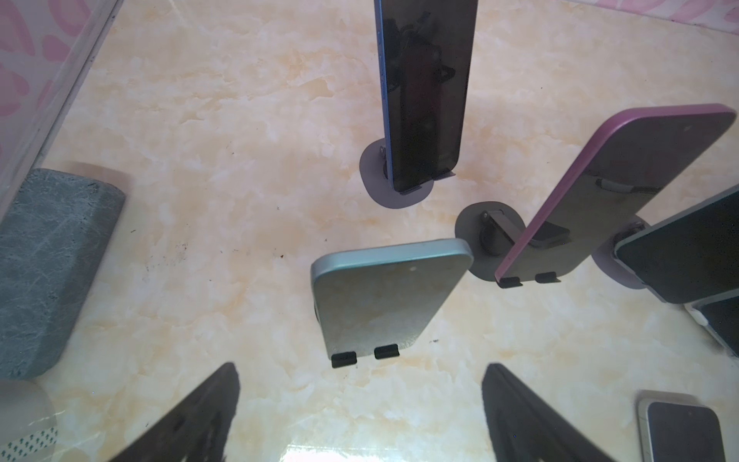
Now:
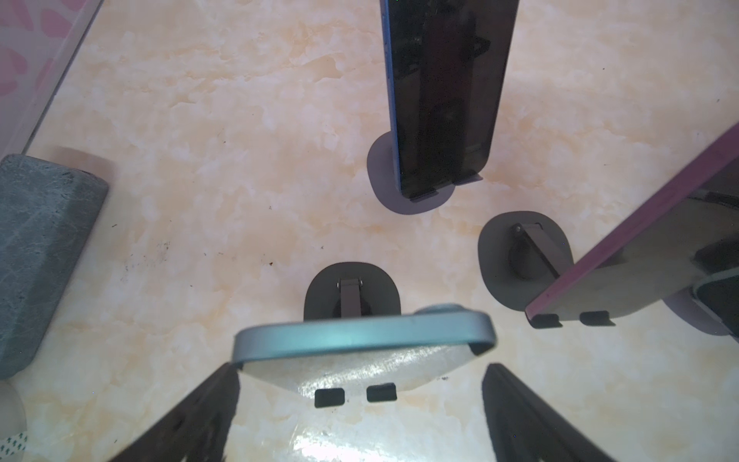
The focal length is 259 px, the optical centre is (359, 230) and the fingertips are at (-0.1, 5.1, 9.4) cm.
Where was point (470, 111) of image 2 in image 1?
[441, 122]
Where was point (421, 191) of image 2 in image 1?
[408, 186]
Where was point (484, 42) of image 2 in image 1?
[449, 69]
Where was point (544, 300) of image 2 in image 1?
[506, 262]
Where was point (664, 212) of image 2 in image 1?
[572, 185]
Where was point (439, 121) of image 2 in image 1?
[419, 130]
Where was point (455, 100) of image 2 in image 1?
[430, 113]
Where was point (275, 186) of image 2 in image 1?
[281, 190]
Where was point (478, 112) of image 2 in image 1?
[448, 123]
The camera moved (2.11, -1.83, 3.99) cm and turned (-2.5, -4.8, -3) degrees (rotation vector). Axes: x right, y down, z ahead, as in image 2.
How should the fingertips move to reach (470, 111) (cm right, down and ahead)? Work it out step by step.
Same point in image 1: (441, 122)
Lens distortion: small
With the camera's turn undone = (441, 122) rotated by (2.5, 4.8, 3) degrees = (474, 110)
Parallax in x = 474 - 470 = 4 px, too small to triangulate
Depth by eye ≈ 15.6 cm
Right of the camera ≈ 6.7 cm
Down from the camera ≈ -6.8 cm
Offset = (right, down, depth) - fingertips = (6.7, -6.8, 15.6) - (-0.1, 5.1, 9.4) = (6.8, -11.9, 6.2) cm
Between the fingers? no
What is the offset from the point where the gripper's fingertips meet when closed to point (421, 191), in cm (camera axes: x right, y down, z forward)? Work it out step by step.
Same point in image 1: (408, 186)
Lens distortion: small
With the camera's turn undone = (408, 186) rotated by (2.5, 4.8, 3) degrees = (434, 177)
Parallax in y = 177 - 191 = -14 px
Pixels from centre = 177 - 230 = -53 px
Depth = (focal length · move down - pixels from centre · move ahead) / parallax = (259 · (-1.83) - (-53) · 3.99) / (-14) = (-473.97 - (-211.47)) / (-14) = -262.5 / (-14) = 18.8 cm
Right of the camera = (x - centre x) · depth / focal length = (421 - 359) · 18.8 / 259 = 4.5 cm
Down from the camera = (y - centre y) · depth / focal length = (191 - 230) · 18.8 / 259 = -2.8 cm
Offset = (right, down, depth) - fingertips = (4.5, -2.8, 18.8) - (-0.1, 5.1, 9.4) = (4.6, -7.9, 9.4) cm
Between the fingers? no
